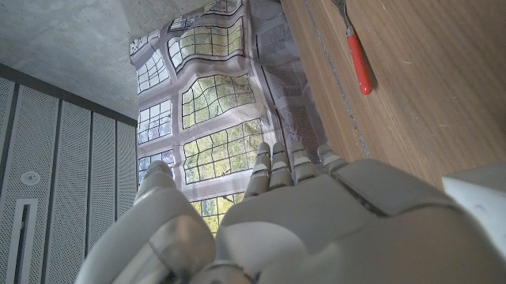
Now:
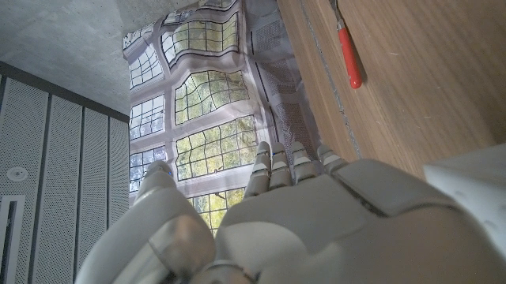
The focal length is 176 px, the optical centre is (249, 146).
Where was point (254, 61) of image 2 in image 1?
[260, 64]
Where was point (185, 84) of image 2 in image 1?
[192, 89]
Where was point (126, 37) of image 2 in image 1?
[133, 43]
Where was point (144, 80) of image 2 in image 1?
[151, 84]
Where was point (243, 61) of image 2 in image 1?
[248, 64]
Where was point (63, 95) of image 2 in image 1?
[73, 101]
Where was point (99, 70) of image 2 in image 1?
[107, 76]
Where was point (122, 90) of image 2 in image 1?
[129, 94]
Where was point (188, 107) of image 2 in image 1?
[195, 111]
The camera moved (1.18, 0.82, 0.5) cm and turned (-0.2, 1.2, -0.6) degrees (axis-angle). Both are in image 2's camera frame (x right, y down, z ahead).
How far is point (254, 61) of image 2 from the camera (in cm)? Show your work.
Same point in image 1: (260, 64)
Lens distortion: small, but non-square pixels can throw off triangulation
Depth by eye ~ 73.9 cm
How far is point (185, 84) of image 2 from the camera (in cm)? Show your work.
Same point in image 1: (192, 89)
Lens distortion: small
Without the rotation = (192, 89) rotated by (0.2, -1.2, 0.6) degrees = (188, 87)
Parallax in x = 188 - 185 = 3 px, too small to triangulate
Depth by eye ~ 75.9 cm
